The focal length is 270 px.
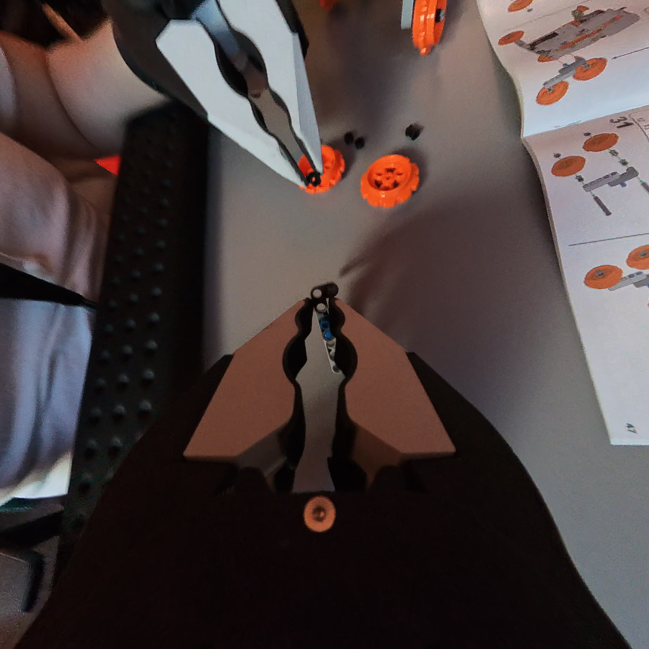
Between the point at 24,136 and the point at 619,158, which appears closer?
the point at 619,158

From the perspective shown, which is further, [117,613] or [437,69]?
[437,69]

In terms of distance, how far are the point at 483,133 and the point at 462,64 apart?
70mm

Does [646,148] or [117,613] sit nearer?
[117,613]

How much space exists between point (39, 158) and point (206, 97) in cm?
22.9

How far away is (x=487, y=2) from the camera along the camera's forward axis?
215mm

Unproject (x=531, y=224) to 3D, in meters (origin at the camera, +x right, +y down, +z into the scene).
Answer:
(0.125, -0.060, 0.164)

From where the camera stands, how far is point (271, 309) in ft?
0.664

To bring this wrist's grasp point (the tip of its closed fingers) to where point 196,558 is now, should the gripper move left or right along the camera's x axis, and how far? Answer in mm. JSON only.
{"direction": "left", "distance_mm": 19}

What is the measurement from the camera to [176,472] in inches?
2.39

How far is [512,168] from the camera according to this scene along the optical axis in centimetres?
17.6

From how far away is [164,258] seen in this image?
0.219 metres

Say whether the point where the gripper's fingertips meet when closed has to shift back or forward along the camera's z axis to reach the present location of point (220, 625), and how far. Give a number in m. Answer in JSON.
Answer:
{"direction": "back", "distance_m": 0.115}

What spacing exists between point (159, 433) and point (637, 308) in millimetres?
214

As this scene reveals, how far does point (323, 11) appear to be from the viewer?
0.906 ft

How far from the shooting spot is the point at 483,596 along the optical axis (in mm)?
41

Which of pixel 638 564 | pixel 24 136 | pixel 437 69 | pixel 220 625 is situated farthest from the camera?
pixel 24 136

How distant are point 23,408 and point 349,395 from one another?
0.287 metres

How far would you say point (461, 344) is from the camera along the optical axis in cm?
15.8

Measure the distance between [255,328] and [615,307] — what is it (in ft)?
0.691

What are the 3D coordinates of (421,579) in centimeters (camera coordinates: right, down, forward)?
(1.5, 4.0, 4.3)

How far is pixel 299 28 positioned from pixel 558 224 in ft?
0.616

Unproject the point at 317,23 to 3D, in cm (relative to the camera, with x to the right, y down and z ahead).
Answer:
(-0.7, -30.3, 27.4)

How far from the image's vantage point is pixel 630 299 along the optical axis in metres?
0.139

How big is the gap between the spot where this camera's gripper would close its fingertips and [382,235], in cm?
7.6

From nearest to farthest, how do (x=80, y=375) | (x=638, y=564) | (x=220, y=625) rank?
(x=220, y=625), (x=638, y=564), (x=80, y=375)

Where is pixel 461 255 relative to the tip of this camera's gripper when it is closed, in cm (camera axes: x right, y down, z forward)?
(8.8, -3.0, 1.9)
